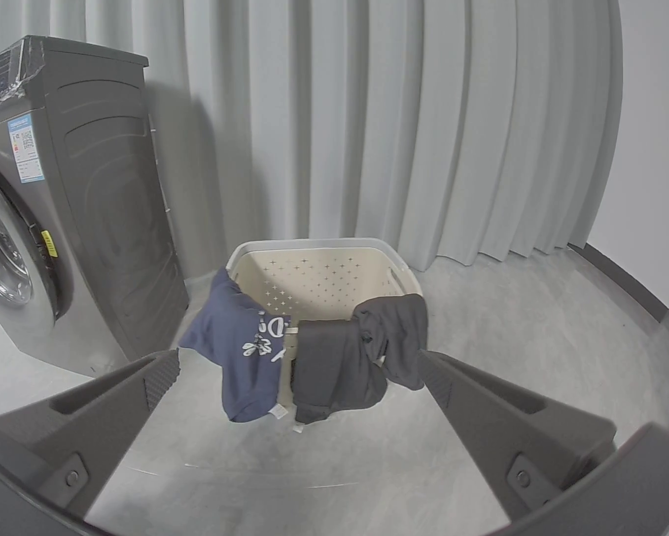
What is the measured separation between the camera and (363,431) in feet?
1.96

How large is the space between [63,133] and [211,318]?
41.9 cm

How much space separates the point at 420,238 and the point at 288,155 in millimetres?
641

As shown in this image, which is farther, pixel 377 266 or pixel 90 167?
pixel 377 266

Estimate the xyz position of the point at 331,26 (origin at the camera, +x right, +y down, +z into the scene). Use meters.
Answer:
(0.021, -0.718, 0.572)

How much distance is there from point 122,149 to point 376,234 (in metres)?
0.90

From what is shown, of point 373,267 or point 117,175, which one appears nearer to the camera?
point 117,175

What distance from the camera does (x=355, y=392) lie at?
49.8 cm

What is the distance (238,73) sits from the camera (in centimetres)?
62.8

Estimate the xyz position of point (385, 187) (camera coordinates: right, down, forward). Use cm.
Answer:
(19.1, -28.8, 91.0)

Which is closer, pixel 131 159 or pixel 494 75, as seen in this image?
pixel 131 159

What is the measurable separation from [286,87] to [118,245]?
0.64 meters

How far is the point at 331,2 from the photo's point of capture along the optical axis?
1.721ft

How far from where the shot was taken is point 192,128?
709 mm

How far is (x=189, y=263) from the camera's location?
938 millimetres

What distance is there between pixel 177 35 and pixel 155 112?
27.4 cm

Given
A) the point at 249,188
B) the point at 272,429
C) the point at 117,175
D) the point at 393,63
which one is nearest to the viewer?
the point at 117,175

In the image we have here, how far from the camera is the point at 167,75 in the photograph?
0.55 metres

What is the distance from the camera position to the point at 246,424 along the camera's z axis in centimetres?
57.4

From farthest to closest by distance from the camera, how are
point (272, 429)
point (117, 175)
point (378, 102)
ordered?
point (378, 102) → point (272, 429) → point (117, 175)

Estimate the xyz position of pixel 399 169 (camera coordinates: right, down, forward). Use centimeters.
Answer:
(24.0, -34.4, 87.2)

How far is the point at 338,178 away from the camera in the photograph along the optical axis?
837mm

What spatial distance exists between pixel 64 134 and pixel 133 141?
0.23m
